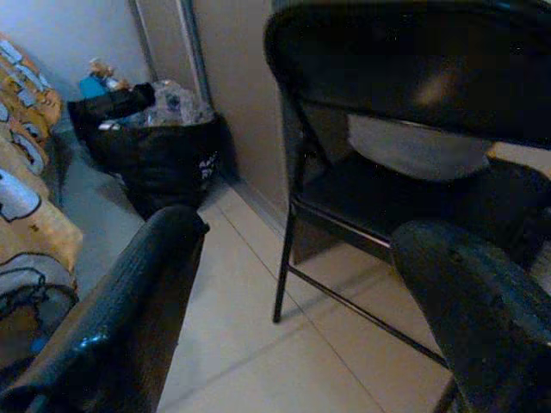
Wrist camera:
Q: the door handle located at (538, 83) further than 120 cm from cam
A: No door handle in this image.
Q: Pixel (320, 360) — depth (cm)?
A: 81.4 cm.
Q: Depth-wise, which is further back, pixel (228, 338) or pixel (525, 305)?
A: Pixel (228, 338).
